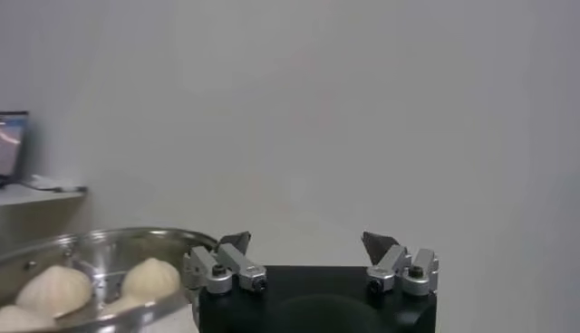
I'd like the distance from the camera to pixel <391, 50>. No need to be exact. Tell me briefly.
The camera is 497 mm from pixel <391, 50>.
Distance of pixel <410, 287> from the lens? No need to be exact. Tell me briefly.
Depth: 146 mm.
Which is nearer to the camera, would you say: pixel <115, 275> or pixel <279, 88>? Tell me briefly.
Pixel <115, 275> is nearer the lens.
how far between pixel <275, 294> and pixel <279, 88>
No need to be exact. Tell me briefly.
Just about 511 mm.
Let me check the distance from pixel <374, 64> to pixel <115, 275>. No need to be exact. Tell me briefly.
Roughly 557 mm in a straight line.
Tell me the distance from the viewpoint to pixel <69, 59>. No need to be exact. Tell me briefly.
Approximately 925 mm.
